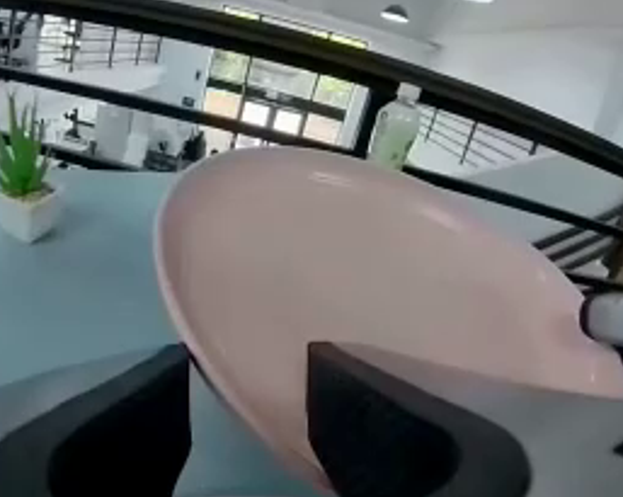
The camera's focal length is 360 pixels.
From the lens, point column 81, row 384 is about 7.3in away.
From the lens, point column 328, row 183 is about 8.5in away.
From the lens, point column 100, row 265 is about 11.5in away.
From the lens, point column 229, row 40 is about 25.9in away.
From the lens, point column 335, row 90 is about 293.6in away.
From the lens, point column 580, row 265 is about 115.3in away.
